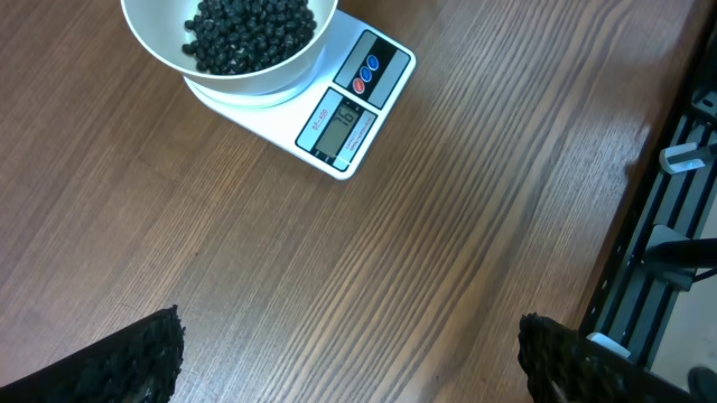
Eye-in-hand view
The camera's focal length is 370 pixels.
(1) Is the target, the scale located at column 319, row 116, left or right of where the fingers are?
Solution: left
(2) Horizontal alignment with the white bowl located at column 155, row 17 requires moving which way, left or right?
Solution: left
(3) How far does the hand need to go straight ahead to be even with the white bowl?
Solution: about 0.261 metres
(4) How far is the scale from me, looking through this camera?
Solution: about 0.344 metres
